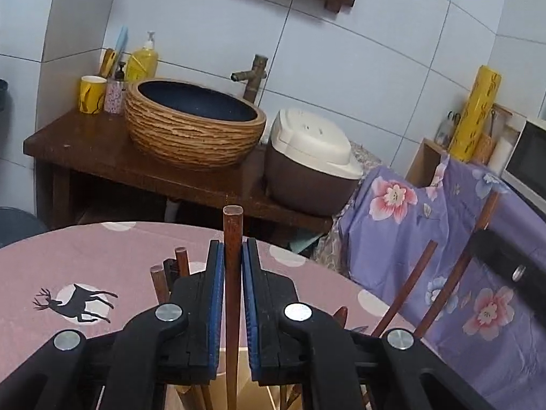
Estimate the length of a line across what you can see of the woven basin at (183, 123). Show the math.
Actual size ≈ 33.7 cm
Edges: (125, 106), (254, 145)
Apparent size = √((254 - 125)² + (145 - 106)²) = 135 px
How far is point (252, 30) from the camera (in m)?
1.044
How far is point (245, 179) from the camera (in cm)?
84.5
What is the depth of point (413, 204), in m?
0.762
